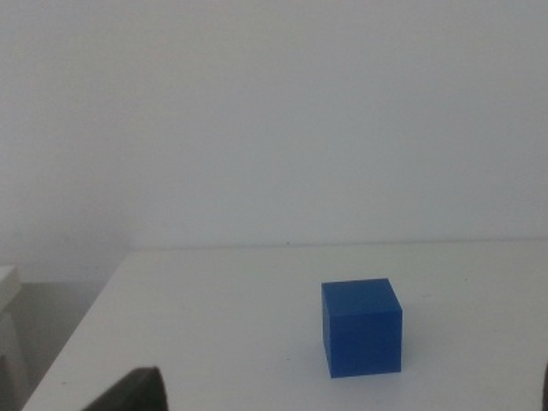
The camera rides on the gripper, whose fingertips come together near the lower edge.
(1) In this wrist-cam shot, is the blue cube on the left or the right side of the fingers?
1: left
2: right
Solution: 2
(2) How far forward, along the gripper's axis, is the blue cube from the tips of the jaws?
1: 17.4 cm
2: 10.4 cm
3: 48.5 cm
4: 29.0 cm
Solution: 4
